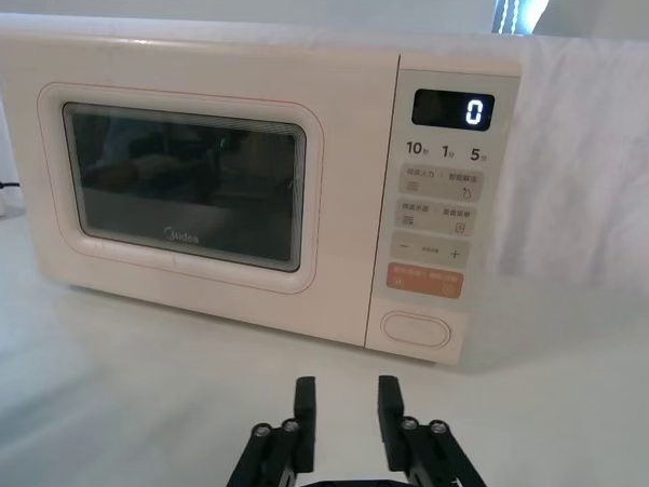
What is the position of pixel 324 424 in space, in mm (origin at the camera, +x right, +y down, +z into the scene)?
(0, 132, 308)

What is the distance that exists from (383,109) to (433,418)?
0.233 m

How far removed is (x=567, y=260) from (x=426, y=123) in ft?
1.458

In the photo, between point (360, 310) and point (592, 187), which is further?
point (592, 187)

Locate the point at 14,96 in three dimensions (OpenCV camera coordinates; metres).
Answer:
(-0.274, -0.130, 0.375)

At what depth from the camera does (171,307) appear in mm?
437

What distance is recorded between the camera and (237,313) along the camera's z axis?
1.309 feet

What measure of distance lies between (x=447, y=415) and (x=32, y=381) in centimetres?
32.2

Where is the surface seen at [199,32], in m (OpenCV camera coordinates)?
(-0.095, -0.160, 0.323)

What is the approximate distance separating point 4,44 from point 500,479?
50.8 cm

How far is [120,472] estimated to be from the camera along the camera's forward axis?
0.260 m

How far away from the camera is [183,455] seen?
27.5 centimetres

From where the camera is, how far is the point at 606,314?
0.492 metres

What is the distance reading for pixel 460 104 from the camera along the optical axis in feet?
0.945

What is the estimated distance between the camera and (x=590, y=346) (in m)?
0.429

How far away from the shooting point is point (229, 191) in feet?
1.196

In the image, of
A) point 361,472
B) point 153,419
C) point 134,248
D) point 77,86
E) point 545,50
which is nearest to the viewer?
point 361,472

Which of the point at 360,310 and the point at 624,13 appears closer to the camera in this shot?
the point at 360,310

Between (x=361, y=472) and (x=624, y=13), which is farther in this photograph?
(x=624, y=13)

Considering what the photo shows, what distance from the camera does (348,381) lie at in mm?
353

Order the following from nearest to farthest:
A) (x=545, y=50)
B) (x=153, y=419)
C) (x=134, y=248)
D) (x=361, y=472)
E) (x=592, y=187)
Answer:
(x=361, y=472)
(x=153, y=419)
(x=134, y=248)
(x=545, y=50)
(x=592, y=187)

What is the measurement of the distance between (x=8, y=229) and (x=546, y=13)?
79.7 centimetres

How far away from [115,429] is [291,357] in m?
0.146
